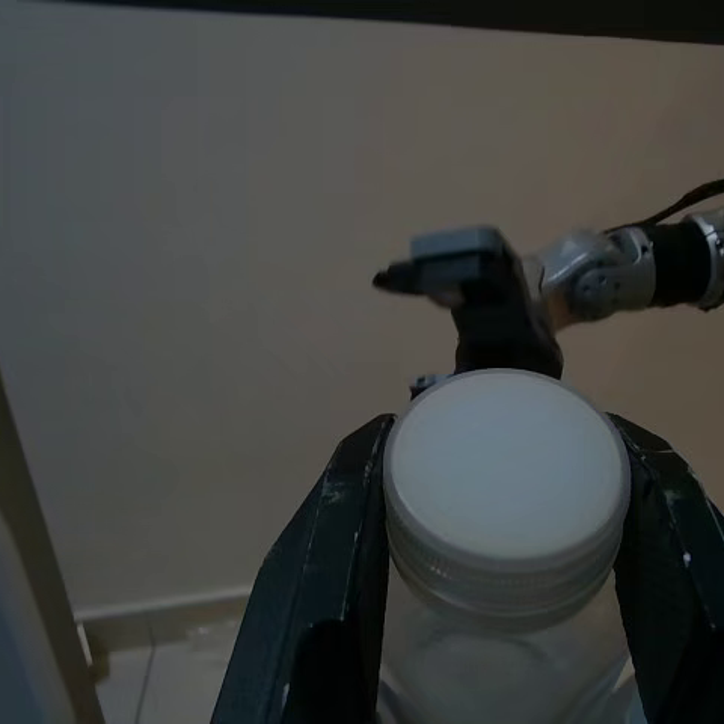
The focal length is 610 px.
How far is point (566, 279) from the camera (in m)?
0.369
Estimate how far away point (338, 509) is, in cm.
7.6
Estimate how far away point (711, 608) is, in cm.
6.6
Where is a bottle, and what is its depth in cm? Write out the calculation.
Position in the image: (506, 471)
Endpoints: (391, 546), (617, 546)
Size in the image = 617 − 391 = 226 px
Physical size ≈ 3.1 cm
Distance = focal length × physical size ÷ size in the image = 610 × 3.1 ÷ 226 = 8.4 cm
